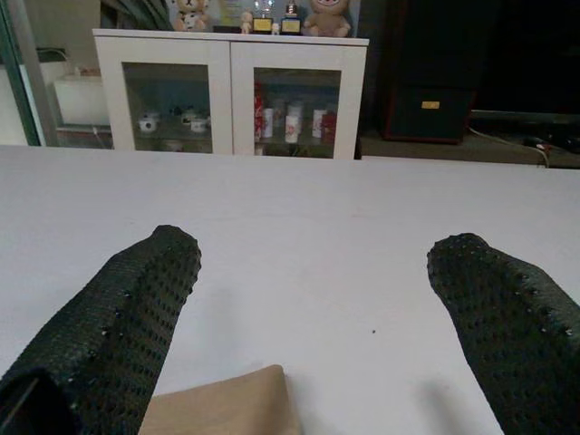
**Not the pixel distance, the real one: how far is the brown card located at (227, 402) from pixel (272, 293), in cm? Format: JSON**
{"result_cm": 9.7}

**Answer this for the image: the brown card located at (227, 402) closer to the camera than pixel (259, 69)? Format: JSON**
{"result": true}

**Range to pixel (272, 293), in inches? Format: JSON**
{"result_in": 10.5}

